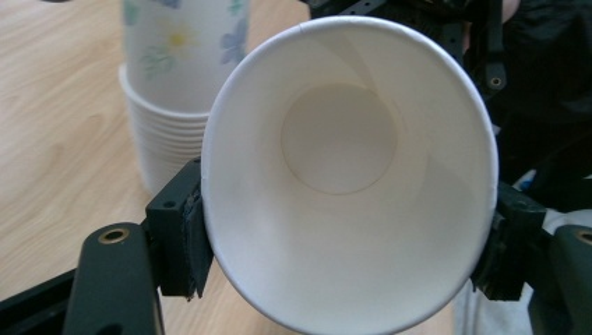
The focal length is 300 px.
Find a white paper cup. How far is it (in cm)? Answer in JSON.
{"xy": [351, 164], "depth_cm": 12.2}
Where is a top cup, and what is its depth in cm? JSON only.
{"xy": [186, 34], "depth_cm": 13.8}
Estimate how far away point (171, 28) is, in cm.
13.6
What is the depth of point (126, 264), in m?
0.06
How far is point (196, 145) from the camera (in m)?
0.19
